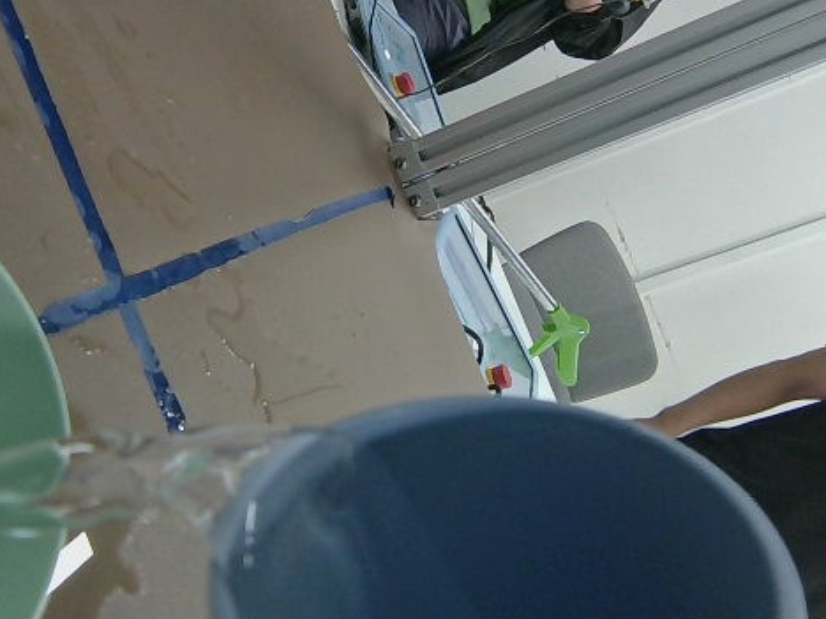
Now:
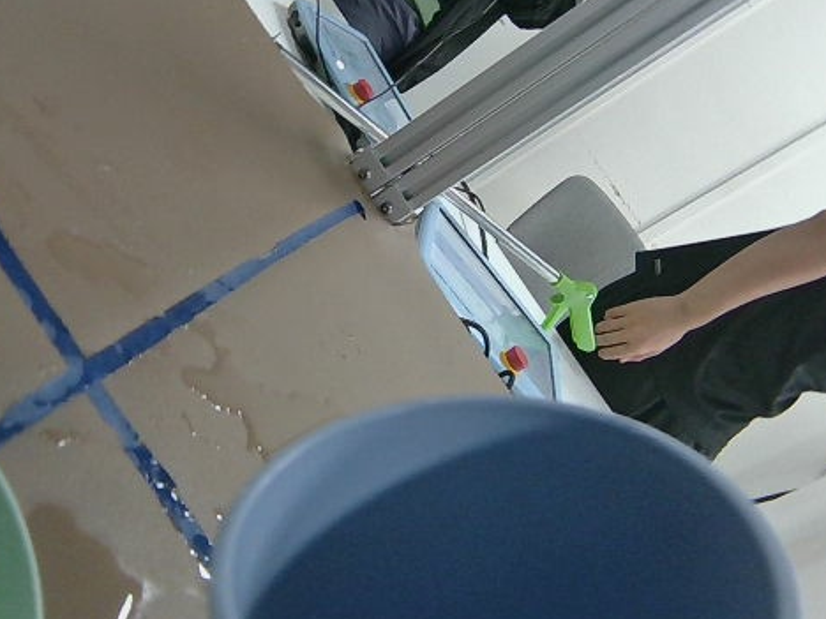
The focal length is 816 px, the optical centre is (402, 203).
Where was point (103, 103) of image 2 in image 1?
[175, 37]
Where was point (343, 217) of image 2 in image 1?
[373, 200]
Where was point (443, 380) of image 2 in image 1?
[438, 378]
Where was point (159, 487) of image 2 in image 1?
[169, 416]
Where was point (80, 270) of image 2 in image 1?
[131, 192]
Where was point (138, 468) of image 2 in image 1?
[154, 393]
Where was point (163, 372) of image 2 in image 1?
[190, 308]
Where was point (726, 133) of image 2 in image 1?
[741, 200]
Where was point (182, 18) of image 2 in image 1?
out of view
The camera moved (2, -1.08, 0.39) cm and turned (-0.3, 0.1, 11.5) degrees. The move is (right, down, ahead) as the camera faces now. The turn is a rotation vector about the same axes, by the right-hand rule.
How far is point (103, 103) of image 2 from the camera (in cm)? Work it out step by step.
In image 1: (175, 37)
Lens distortion: small
Corrected for the turn = (175, 37) rotated by (0.3, -0.1, -11.5) degrees = (144, 81)
Shift in x = 144 - 103 = 41 px
Pixels from centre = 144 - 402 = -258 px
Depth = (focal length * move right - pixels from centre * move ahead) / shift = (816 * 2 - (-258) * 0.39) / 41 = (1632 - (-100.62)) / 41 = 1732.62 / 41 = 42.3 cm
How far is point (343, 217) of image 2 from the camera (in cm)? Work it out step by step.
In image 1: (373, 200)
Lens distortion: small
Corrected for the turn = (373, 200) rotated by (0.3, -0.1, -11.5) degrees = (371, 202)
Shift in x = 371 - 343 = 28 px
Pixels from centre = 371 - 402 = -31 px
Depth = (focal length * move right - pixels from centre * move ahead) / shift = (816 * 2 - (-31) * 0.39) / 28 = (1632 - (-12.09)) / 28 = 1644.09 / 28 = 58.7 cm
